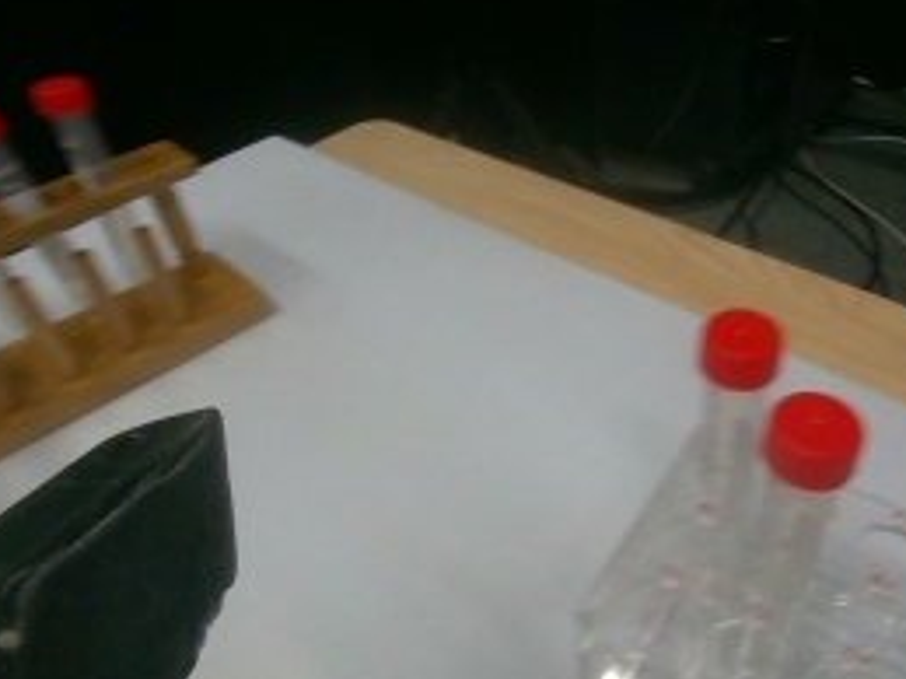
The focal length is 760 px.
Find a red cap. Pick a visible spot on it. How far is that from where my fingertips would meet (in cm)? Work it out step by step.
Where the fingertips would meet: pixel (583, 438), depth ≈ 11.2 cm
Red cap: pixel (816, 432), depth ≈ 16.0 cm
Ahead = object depth - fingertip depth = 16.0 - 11.2 = 4.8 cm
Right of the fingertips ≈ 5.3 cm
Down from the fingertips ≈ 0.1 cm
Distance = √(ahead² + right² + down²) = √(4.8² + 5.3² + 0.1²) = 7.2 cm
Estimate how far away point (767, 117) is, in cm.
160.5
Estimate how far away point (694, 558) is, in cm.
20.8
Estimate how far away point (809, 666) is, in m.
0.185
